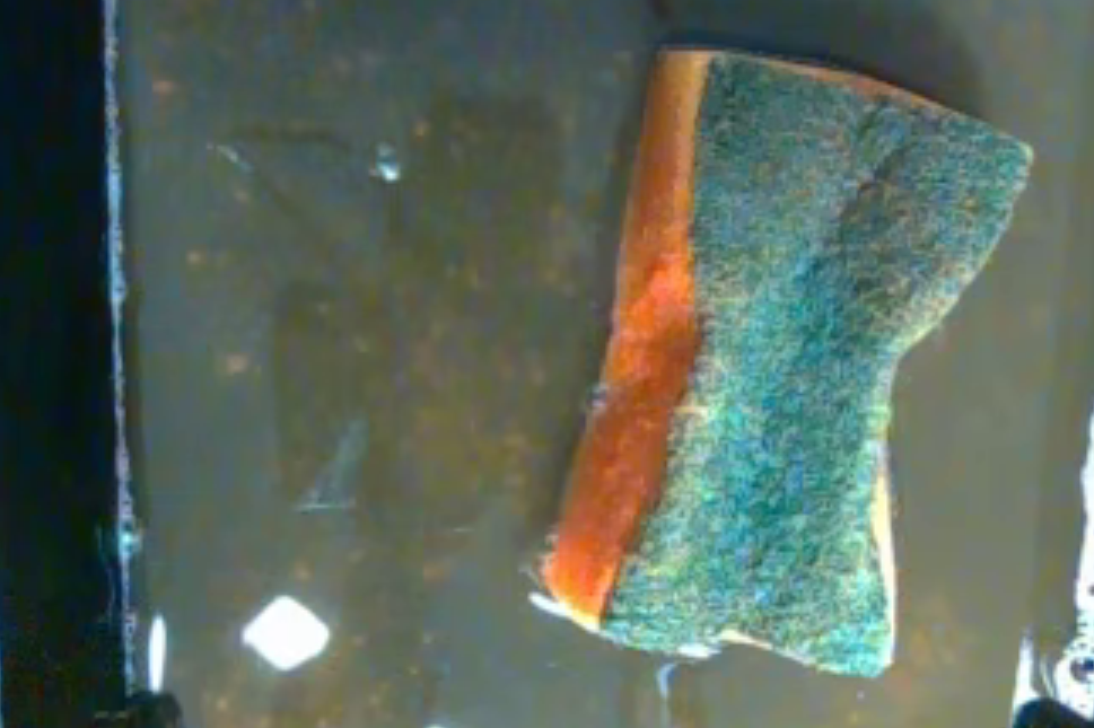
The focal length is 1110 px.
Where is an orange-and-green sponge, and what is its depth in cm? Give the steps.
Location: (773, 367)
Endpoints: (719, 647), (850, 76)
Span in the image = √((850 − 719)² + (647 − 76)²) = 586 px
Real span ≈ 8.7 cm
Distance from the camera = focal length × real span ÷ span in the image = 1110 × 8.7 ÷ 586 = 16.5 cm
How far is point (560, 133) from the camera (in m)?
0.177
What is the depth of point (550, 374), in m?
0.185
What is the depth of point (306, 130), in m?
0.172
